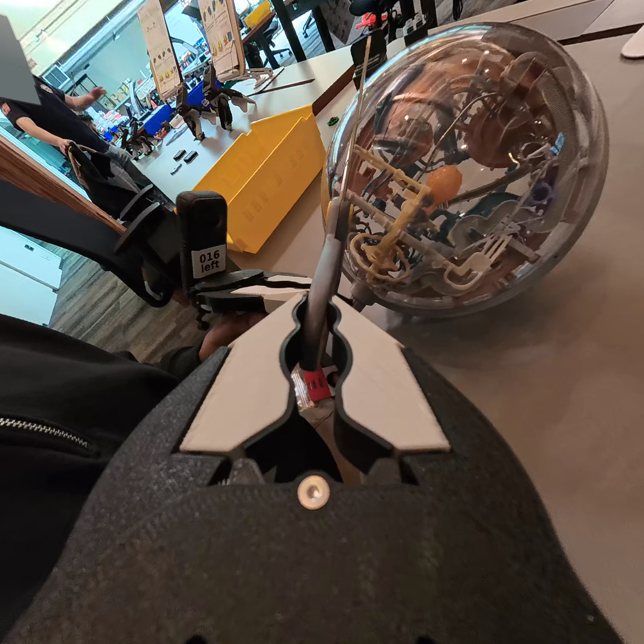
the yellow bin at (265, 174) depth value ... 474 mm
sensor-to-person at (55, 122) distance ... 2031 mm
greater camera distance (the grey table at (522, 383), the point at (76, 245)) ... The point at (76, 245)
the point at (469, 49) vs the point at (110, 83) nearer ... The point at (469, 49)
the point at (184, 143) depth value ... 1375 mm
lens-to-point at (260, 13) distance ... 3198 mm
